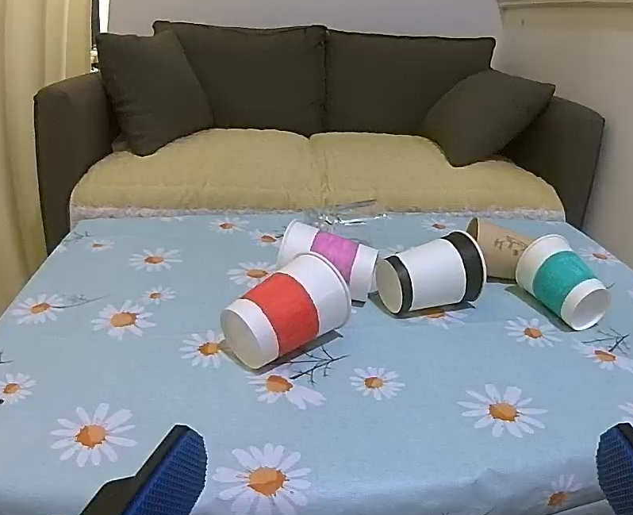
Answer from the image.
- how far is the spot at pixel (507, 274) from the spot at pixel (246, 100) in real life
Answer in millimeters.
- Around 1087 millimeters, point to point.
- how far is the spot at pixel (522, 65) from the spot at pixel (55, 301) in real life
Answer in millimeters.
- Around 1492 millimeters, point to point.
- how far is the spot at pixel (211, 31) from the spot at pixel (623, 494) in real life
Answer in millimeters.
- Around 1522 millimeters, point to point.
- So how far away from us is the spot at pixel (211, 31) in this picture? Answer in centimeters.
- Roughly 135.5 centimeters from the viewpoint.
